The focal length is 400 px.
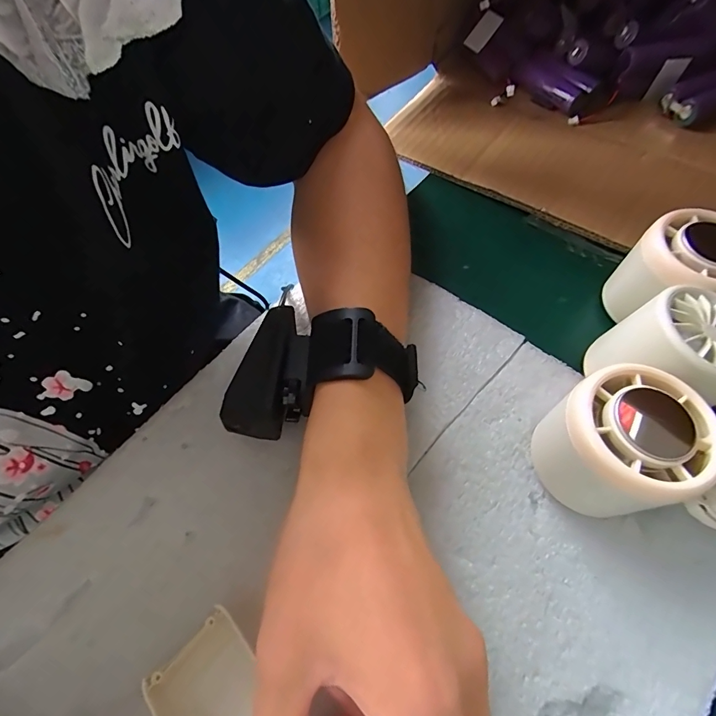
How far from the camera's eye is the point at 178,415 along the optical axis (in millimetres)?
233

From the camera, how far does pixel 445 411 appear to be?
221 mm

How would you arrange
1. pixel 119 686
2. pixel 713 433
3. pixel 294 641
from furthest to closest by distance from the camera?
pixel 119 686
pixel 713 433
pixel 294 641

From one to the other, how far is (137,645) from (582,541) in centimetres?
21.1

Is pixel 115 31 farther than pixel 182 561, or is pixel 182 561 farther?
pixel 182 561

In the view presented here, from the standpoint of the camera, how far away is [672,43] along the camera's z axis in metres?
0.318

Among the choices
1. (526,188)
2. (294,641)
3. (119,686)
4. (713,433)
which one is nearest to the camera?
(294,641)

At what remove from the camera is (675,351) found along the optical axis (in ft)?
0.571

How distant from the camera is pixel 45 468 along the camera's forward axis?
215mm

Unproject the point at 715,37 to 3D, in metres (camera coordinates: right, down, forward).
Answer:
(0.279, -0.250, 0.313)

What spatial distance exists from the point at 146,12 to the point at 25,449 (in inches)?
8.10

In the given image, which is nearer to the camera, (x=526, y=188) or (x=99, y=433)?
(x=99, y=433)

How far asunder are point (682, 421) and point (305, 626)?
0.535ft

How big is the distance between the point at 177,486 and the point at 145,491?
0.016 meters

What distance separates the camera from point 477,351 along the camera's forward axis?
9.25 inches

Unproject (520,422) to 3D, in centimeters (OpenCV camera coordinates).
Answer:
(8.8, 3.5, 21.6)

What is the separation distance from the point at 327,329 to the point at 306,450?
5.9cm

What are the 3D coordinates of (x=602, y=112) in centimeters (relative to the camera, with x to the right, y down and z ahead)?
(19.9, -20.0, 32.8)

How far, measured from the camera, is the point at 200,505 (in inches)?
8.25

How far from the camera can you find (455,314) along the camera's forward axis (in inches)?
9.86

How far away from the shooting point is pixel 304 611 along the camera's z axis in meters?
0.132

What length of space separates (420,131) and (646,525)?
31.7 cm

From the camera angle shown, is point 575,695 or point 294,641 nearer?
point 294,641
